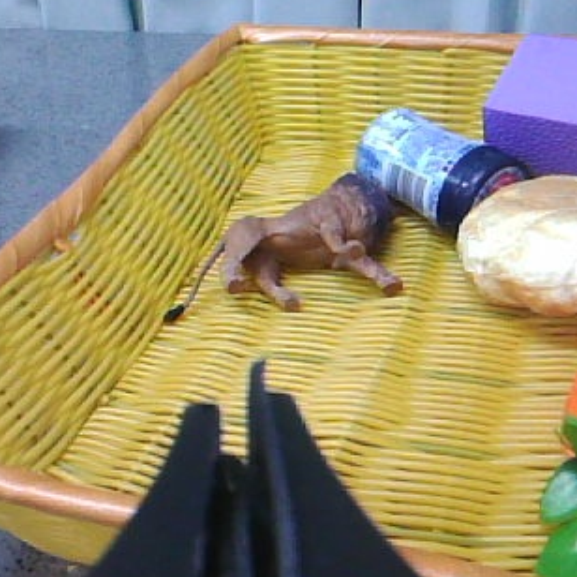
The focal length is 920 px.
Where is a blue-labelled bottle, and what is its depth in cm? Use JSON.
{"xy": [431, 165], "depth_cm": 44.8}
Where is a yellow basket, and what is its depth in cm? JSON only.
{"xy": [6, 480], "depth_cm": 24.5}
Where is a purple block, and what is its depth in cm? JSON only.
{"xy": [564, 105], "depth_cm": 44.5}
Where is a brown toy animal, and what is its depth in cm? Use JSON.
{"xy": [310, 240], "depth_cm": 43.7}
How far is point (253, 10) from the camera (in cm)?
77.8
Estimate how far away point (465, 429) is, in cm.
34.8
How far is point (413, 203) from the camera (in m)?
0.461
